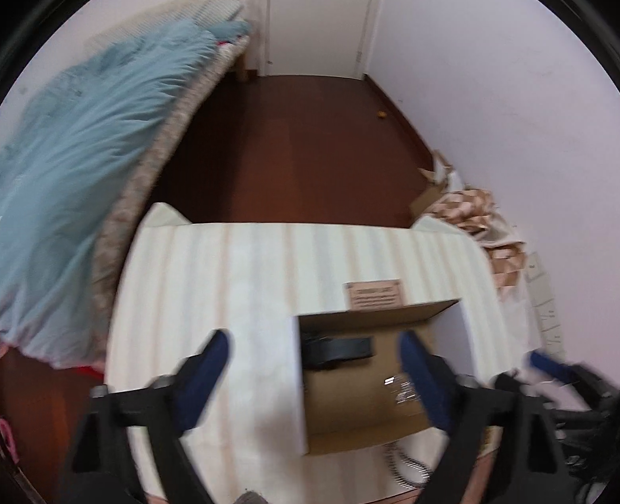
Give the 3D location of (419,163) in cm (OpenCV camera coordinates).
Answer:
(60.7, -50.2, 119.3)

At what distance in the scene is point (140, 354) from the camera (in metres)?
0.221

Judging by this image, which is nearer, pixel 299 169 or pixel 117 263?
pixel 117 263

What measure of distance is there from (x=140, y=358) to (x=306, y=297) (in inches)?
8.75

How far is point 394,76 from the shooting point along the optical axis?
1321 millimetres

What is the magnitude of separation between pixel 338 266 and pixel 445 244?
0.182m

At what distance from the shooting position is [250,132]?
3.928ft

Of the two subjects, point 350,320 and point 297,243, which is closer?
point 350,320

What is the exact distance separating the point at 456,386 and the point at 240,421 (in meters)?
0.225

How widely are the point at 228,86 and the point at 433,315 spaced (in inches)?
83.70

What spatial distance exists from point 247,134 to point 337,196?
640mm

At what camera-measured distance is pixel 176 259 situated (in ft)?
0.952

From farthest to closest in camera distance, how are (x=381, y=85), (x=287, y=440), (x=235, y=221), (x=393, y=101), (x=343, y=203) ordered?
(x=381, y=85), (x=393, y=101), (x=343, y=203), (x=235, y=221), (x=287, y=440)

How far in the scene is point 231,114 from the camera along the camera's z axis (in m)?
1.306

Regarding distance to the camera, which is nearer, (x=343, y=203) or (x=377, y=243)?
(x=377, y=243)

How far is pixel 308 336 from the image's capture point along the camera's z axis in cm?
22.8

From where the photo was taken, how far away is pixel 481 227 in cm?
61.0

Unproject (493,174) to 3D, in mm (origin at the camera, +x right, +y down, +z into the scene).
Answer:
(713, -315, 718)

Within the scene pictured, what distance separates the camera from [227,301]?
10.61 inches

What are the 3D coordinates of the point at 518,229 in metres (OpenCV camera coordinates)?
(0.735, -0.091, 0.620)

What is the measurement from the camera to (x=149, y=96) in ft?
1.238

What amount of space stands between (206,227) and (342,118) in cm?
135.8

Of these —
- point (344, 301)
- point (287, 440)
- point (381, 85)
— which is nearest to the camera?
point (287, 440)
